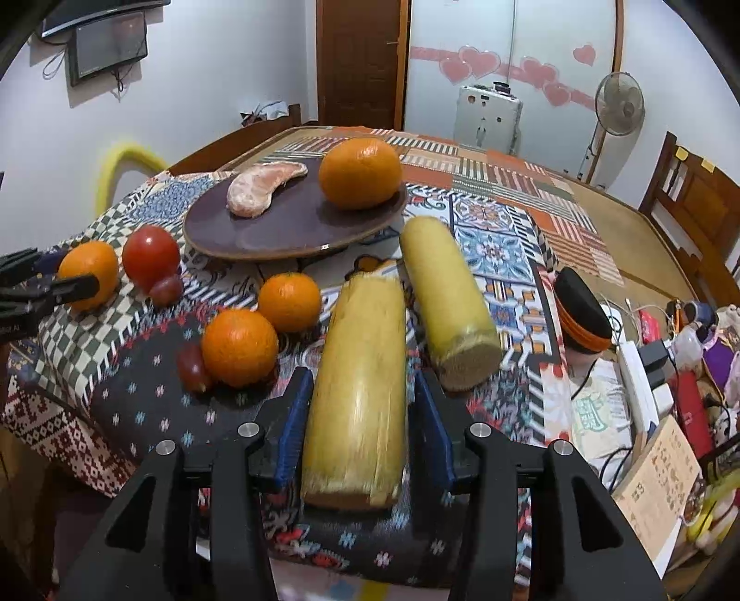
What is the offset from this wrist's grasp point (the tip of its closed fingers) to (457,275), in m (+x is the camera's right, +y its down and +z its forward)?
(0.049, -0.053, 0.015)

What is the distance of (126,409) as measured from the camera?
0.366ft

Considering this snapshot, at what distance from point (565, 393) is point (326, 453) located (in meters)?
0.134

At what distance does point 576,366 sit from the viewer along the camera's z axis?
32.3cm

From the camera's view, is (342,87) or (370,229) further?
(342,87)

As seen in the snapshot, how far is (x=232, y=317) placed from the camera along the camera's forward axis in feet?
0.396

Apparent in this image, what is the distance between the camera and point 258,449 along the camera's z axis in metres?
0.071

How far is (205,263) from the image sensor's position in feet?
0.651

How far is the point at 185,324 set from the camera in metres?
0.156

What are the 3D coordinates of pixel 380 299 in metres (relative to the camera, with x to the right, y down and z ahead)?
(0.008, -0.003, 0.130)

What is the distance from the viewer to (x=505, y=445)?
0.218ft

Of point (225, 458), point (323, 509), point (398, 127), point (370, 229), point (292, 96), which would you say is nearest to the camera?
point (225, 458)

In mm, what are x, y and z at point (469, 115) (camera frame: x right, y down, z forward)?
(626, -1109, 1302)

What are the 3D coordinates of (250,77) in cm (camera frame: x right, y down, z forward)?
(-79.1, -163.0, 142.5)

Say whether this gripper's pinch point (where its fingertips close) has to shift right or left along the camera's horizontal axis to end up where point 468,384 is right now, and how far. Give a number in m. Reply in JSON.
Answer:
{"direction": "right", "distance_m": 0.051}

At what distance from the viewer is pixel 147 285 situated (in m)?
0.164

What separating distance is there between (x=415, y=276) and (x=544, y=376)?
96 mm

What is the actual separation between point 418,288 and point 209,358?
0.112 metres

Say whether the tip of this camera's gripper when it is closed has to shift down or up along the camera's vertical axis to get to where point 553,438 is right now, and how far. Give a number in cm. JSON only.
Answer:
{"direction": "down", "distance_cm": 3.1}

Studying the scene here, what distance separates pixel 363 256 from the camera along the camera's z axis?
20.4cm

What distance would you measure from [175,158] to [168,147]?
0.088 meters

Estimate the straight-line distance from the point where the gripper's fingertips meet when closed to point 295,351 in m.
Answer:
0.042

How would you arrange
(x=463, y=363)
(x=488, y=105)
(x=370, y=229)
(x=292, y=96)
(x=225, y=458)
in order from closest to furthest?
(x=225, y=458) < (x=463, y=363) < (x=370, y=229) < (x=488, y=105) < (x=292, y=96)

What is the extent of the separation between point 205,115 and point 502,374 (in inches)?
74.52

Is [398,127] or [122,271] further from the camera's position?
[398,127]

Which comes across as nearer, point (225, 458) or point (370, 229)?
point (225, 458)
